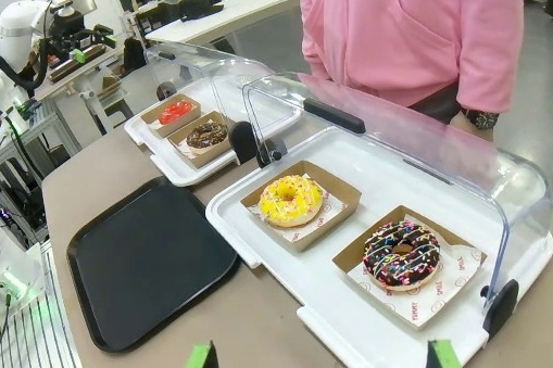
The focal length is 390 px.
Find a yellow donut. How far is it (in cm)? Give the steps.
Pixel: (290, 202)
Edges: (259, 209), (320, 193)
Span in pixels = sqrt((320 - 259)**2 + (209 - 193)**2) = 63 px
True span ~ 9.2 cm
Depth = focal length * true span / span in pixels = 390 * 9.2 / 63 = 57.0 cm
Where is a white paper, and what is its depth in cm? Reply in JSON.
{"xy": [416, 305], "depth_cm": 43.1}
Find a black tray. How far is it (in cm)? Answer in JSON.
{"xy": [150, 254], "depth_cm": 60.8}
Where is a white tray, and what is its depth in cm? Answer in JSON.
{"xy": [385, 352], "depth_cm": 39.4}
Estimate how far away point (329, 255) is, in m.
0.516
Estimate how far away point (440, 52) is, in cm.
55.0
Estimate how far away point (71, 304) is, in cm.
57.0
